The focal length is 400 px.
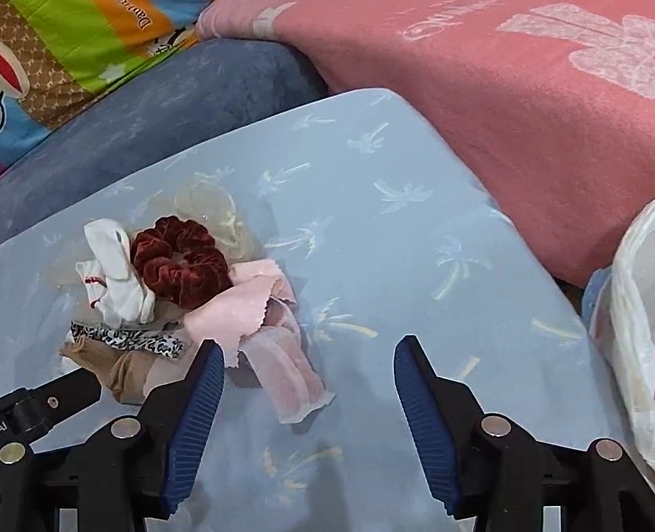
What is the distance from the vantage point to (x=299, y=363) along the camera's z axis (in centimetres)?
22.5

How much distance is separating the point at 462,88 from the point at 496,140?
69 millimetres

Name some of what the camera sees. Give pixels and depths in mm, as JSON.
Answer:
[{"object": "scrunchie", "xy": [176, 261], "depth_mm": 269}, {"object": "pink blanket", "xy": [567, 95], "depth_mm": 299}]

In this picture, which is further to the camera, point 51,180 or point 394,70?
point 51,180

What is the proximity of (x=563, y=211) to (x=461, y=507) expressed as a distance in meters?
0.39

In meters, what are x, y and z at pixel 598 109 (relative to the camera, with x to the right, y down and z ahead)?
(0.243, -0.136, 0.280)

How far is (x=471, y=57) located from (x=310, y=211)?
0.25m

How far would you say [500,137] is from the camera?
398mm

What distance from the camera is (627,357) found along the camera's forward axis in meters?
0.17

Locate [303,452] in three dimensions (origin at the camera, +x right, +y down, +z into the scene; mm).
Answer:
(-13, 104, 207)

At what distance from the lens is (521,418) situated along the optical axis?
0.18 metres

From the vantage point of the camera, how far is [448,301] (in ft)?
0.81

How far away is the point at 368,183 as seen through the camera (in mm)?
336

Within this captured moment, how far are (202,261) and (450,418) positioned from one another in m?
0.23

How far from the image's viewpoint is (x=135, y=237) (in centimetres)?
28.1

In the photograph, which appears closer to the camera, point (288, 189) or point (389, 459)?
point (389, 459)

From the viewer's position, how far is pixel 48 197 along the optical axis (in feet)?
1.79
